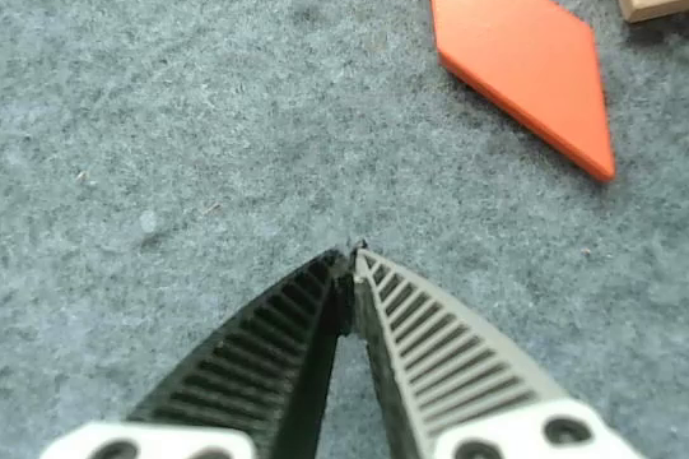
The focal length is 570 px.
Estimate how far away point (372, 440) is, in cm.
13.6
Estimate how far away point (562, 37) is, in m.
0.129
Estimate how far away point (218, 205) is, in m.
0.148
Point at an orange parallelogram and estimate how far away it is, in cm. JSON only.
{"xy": [520, 46], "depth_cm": 13.0}
